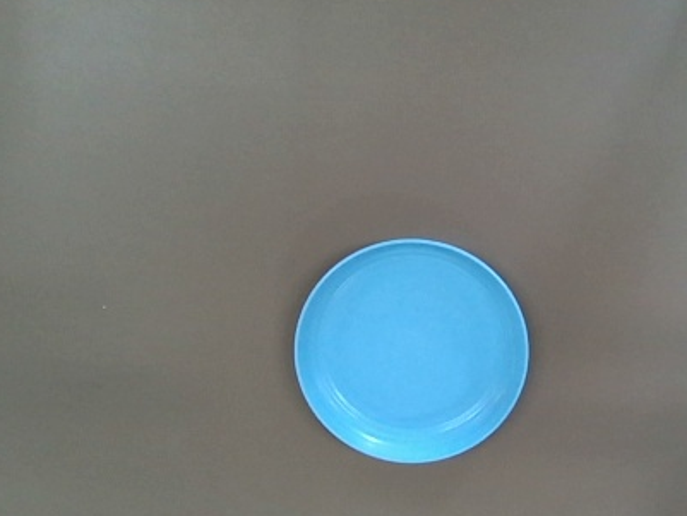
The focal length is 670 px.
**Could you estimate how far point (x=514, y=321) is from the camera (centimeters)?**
54.9 cm from the camera.

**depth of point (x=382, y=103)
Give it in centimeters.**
It's roughly 55.0 cm from the lens.

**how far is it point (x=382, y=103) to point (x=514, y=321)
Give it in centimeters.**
About 21.1 cm, straight-line.

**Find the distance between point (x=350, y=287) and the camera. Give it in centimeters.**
Estimated at 57.2 cm.

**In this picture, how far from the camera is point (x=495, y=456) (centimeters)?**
58.4 cm.

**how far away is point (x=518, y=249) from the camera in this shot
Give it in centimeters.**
Maybe 55.3 cm.

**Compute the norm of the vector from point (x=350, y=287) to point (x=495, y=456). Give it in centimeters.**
20.5 cm or so.

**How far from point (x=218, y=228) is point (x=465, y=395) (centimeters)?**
Straight line: 25.7 cm.

